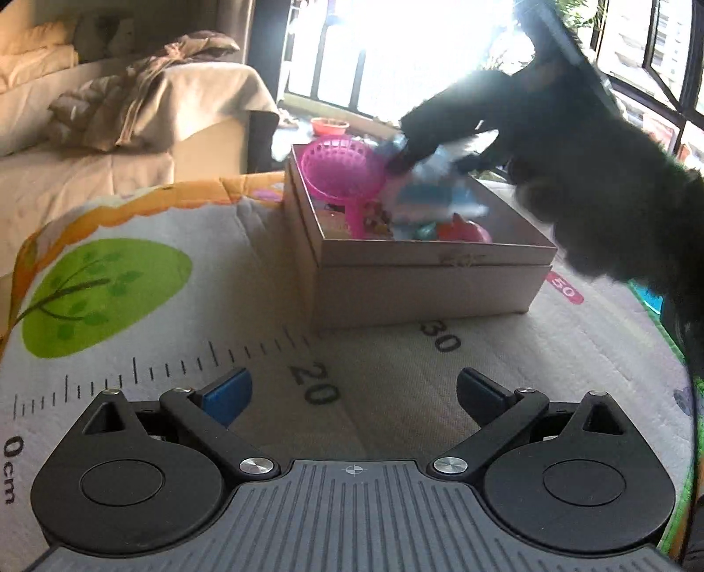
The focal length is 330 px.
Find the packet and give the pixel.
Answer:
(431,189)

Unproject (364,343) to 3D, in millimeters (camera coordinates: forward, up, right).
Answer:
(214, -35, 8)

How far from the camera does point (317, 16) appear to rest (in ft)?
8.720

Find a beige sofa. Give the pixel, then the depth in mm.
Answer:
(81,180), 546 mm

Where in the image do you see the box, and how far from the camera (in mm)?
[422, 286], 210 mm

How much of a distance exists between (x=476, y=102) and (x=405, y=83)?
2867mm

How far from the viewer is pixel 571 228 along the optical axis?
124 mm

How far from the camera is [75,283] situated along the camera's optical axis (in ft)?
0.642

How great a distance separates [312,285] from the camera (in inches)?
7.79

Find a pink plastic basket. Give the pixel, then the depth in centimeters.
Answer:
(341, 170), 26.3 centimeters

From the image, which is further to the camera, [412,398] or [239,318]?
[239,318]

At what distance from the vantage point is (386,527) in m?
0.044

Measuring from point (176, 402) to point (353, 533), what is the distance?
0.215 ft

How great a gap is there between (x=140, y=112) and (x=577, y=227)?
84.6 cm

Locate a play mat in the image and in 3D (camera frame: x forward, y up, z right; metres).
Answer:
(176, 272), at (0.231, 0.014, -0.138)

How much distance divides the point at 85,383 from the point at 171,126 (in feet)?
2.352

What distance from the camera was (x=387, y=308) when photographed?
0.216 meters

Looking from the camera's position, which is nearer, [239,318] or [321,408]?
[321,408]

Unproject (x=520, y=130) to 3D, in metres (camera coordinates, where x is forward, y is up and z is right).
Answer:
(0.128, 0.076, 0.079)

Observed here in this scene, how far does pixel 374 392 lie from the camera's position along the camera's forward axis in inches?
7.29

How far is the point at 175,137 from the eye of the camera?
0.652m

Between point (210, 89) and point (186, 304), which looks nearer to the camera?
point (186, 304)
